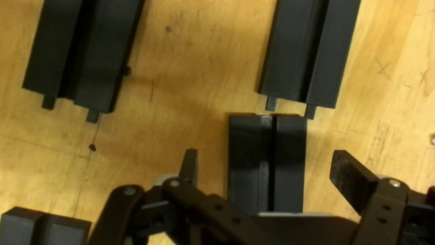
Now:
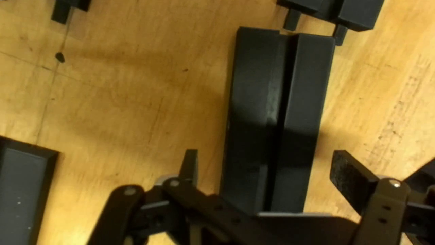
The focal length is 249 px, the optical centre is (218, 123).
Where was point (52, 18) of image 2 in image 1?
[86, 120]
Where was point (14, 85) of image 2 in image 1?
[57, 172]
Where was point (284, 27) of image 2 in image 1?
[265, 109]
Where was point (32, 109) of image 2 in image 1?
[70, 189]
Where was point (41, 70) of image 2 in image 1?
[78, 158]
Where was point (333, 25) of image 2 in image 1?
[305, 104]
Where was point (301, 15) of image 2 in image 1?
[278, 99]
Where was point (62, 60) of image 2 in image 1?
[94, 149]
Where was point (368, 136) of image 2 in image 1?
hidden
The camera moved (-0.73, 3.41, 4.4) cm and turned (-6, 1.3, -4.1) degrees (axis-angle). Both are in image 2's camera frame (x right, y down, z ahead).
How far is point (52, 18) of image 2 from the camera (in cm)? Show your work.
In image 1: (86, 120)
Lens distortion: small
With the camera's turn undone = (86, 120) rotated by (6, -1.3, 4.1) degrees = (79, 84)
Shift in y = 84 - 18 = 66 px
Pixels from centre = 84 - 123 = -39 px
Depth = (focal length * move down - pixels from centre * move ahead) / shift = (249 * 3.41 - (-39) * 4.4) / 66 = (849.09 - (-171.6)) / 66 = 1020.69 / 66 = 15.5 cm
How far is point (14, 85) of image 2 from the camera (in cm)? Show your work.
In image 1: (57, 172)
Lens distortion: small
With the camera's turn undone = (57, 172) rotated by (6, -1.3, 4.1) degrees = (49, 134)
Shift in y = 134 - 85 = 49 px
Pixels from centre = 134 - 123 = 11 px
Depth = (focal length * move down - pixels from centre * move ahead) / shift = (249 * 3.41 - 11 * 4.4) / 49 = (849.09 - 48.4) / 49 = 800.69 / 49 = 16.3 cm
